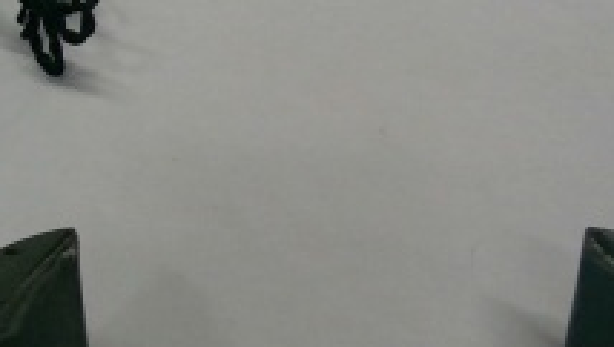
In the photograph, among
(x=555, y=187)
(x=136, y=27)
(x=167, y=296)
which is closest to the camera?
(x=167, y=296)

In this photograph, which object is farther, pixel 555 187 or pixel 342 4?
pixel 342 4

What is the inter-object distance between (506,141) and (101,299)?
9.0 centimetres

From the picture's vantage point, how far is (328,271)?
4.50 inches

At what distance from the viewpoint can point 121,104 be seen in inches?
5.63

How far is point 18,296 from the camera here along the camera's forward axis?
0.070m

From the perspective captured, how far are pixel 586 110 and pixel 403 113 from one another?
4.2cm

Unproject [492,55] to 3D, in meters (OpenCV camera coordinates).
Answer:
(0.045, -0.028, 0.159)

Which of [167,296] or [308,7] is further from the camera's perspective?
[308,7]

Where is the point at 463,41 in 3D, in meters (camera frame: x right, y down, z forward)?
(0.039, -0.033, 0.162)

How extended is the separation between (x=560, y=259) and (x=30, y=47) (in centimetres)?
13.2

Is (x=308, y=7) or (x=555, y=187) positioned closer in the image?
(x=555, y=187)

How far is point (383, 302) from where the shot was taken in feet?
0.363

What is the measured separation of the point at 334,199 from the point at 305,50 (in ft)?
0.158

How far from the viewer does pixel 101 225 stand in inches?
4.71

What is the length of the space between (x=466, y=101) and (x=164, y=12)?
0.081 m

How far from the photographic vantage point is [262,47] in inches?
6.25

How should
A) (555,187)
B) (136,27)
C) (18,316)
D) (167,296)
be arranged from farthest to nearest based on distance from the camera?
1. (136,27)
2. (555,187)
3. (167,296)
4. (18,316)

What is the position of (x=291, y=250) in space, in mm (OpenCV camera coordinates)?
(-3, 15, 117)

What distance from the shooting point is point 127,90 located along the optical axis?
14.6cm

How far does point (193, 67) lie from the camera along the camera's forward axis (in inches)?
6.00

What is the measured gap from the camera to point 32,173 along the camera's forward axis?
0.128 metres
